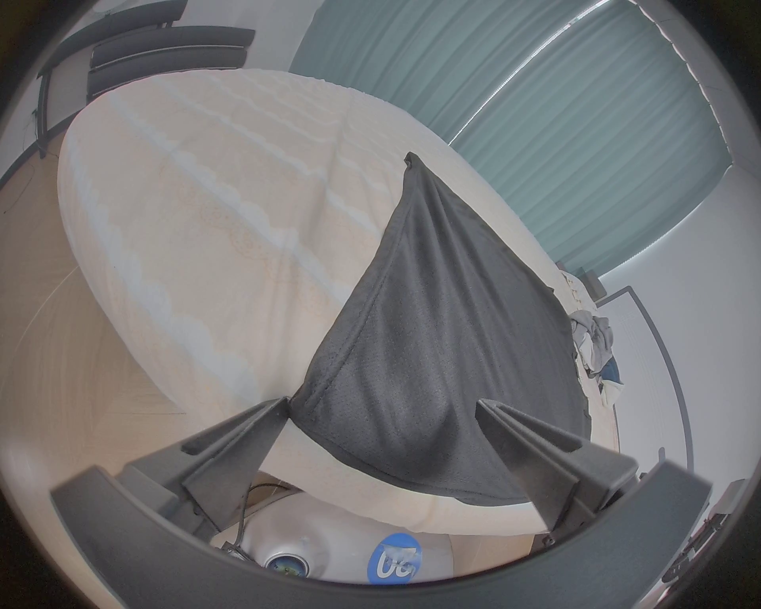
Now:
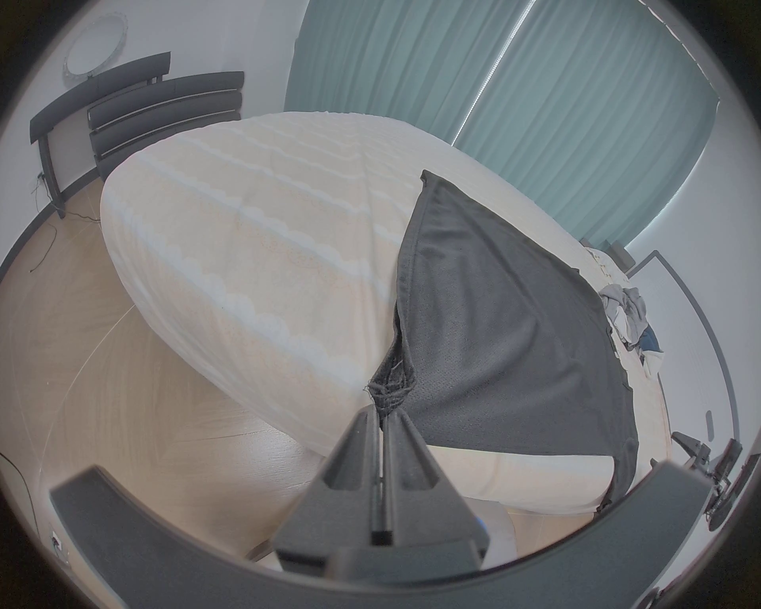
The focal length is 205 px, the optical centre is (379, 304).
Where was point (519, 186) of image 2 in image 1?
[506, 199]
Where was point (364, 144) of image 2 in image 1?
[351, 115]
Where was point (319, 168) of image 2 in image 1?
[286, 125]
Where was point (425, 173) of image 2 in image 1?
[410, 155]
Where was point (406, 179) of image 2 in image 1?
[385, 156]
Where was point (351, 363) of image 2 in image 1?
[241, 364]
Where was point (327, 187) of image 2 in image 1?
[286, 144]
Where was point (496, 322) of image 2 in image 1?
[456, 333]
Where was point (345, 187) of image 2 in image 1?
[307, 147]
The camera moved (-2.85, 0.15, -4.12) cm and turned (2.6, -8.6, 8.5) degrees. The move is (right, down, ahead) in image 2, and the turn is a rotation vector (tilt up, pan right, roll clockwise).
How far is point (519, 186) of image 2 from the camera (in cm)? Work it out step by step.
Match in image 1: (506, 199)
Lens distortion: too large to triangulate
Estimated depth ≈ 125.1 cm
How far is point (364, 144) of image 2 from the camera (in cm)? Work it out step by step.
Match in image 1: (351, 115)
Lens distortion: too large to triangulate
Estimated depth ≈ 39.4 cm
